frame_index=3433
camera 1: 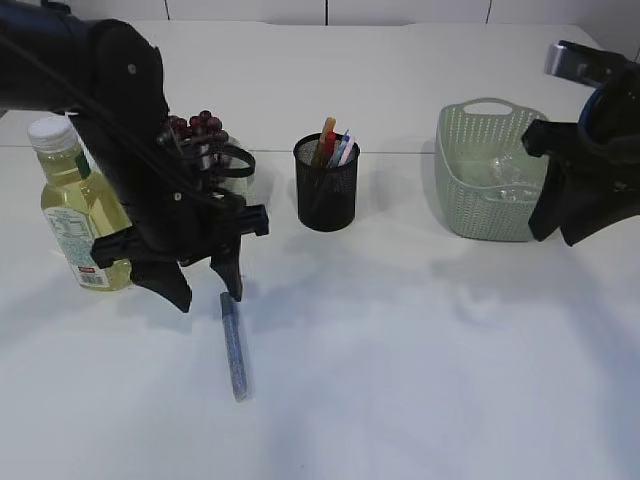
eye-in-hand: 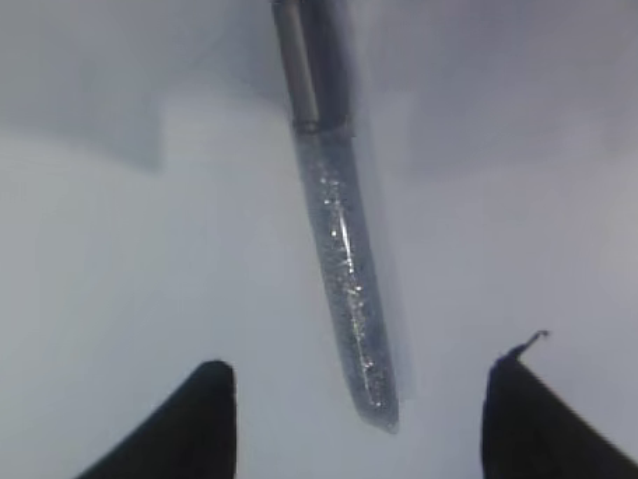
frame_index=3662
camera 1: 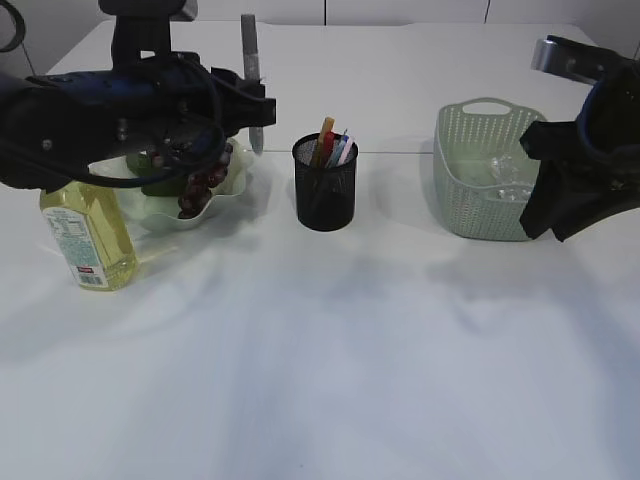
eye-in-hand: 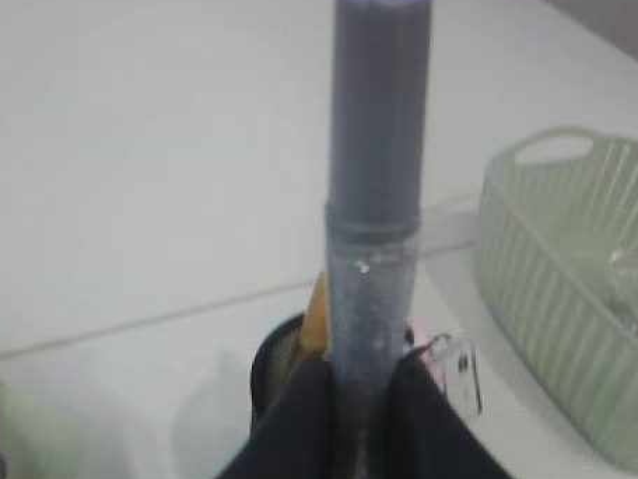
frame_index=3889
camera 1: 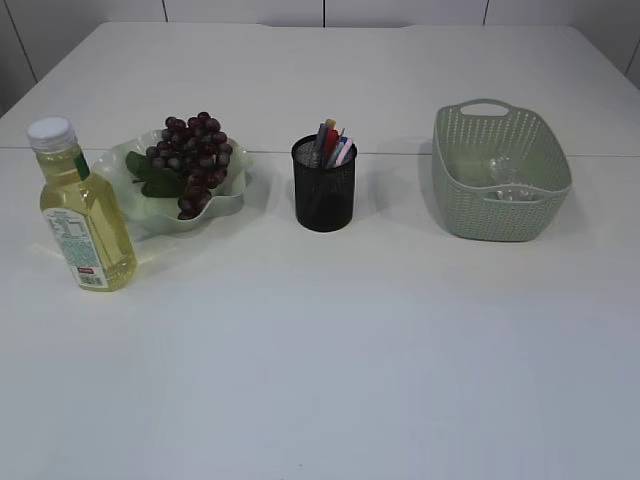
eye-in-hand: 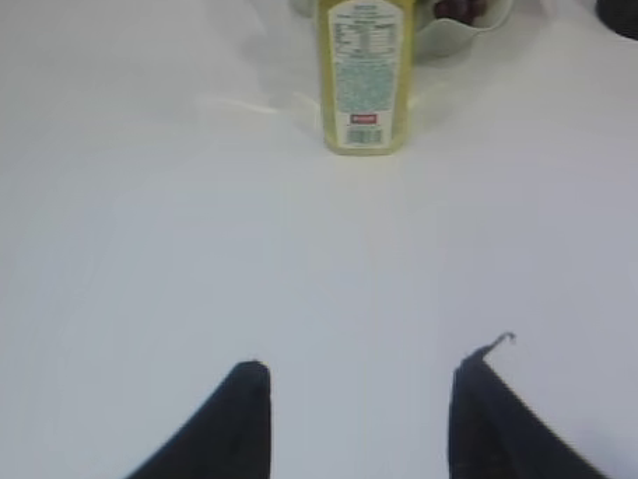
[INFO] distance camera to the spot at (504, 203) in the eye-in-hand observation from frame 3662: 415mm
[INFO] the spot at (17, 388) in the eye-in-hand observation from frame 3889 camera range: 385mm
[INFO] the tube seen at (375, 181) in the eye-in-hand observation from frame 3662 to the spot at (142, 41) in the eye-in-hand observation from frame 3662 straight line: 687mm
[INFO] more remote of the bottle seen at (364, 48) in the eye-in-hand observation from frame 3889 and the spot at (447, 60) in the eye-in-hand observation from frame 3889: the spot at (447, 60) in the eye-in-hand observation from frame 3889
